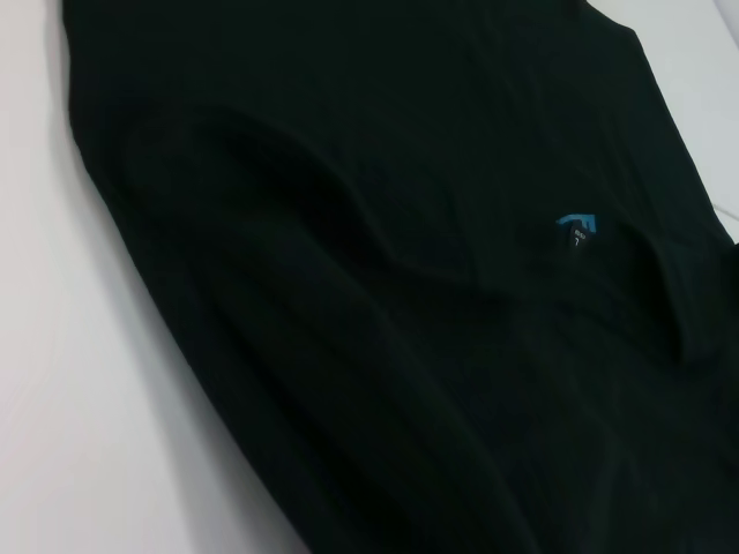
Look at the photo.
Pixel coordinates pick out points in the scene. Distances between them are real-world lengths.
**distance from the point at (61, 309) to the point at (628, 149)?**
I get 42.8 centimetres.

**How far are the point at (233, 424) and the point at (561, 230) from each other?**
I get 24.7 centimetres.

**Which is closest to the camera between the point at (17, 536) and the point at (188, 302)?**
Closer: the point at (17, 536)

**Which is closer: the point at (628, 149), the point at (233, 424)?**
the point at (233, 424)

